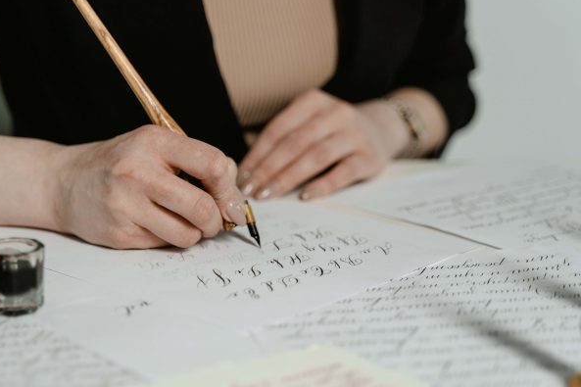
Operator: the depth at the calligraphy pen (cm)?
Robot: 68.1 cm
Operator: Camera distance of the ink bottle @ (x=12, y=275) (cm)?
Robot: 57.5 cm
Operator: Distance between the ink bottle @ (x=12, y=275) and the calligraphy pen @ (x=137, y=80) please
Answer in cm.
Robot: 16.0 cm
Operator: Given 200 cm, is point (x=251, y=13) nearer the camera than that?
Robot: yes
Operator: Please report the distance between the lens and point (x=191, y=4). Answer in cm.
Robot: 81.2 cm
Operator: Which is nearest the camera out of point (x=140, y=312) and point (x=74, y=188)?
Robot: point (x=140, y=312)
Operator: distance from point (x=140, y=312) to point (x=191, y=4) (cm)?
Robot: 29.8 cm
